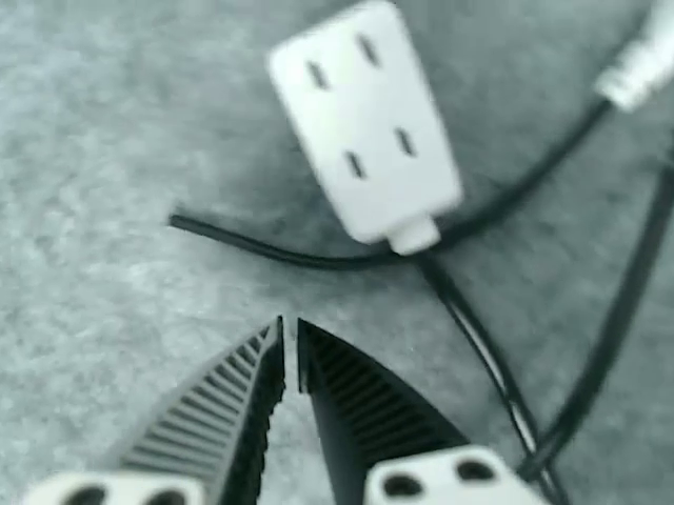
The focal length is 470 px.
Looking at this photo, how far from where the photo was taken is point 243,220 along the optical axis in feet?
0.439

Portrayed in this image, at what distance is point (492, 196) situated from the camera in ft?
0.417

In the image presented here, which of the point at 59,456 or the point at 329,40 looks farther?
the point at 59,456

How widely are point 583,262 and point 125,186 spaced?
12.8 cm

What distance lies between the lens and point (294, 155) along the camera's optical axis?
0.129m

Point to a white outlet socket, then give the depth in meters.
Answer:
(363, 116), 0.105 meters

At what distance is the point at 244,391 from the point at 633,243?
0.106 m

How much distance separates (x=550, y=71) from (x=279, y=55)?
6.8 cm

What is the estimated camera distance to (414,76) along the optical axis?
4.09 inches

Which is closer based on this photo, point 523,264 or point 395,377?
point 395,377

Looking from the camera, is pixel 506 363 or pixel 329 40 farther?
pixel 506 363

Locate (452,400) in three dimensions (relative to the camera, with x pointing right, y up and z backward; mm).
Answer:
(34, -43, -138)

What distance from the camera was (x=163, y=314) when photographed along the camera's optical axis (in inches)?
5.54

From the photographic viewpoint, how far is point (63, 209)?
13.7 cm

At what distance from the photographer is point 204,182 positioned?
0.133m

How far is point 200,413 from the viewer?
91 mm

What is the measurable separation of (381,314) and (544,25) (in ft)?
0.280

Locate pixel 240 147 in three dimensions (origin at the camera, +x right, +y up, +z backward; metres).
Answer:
(-0.026, 0.029, -0.130)
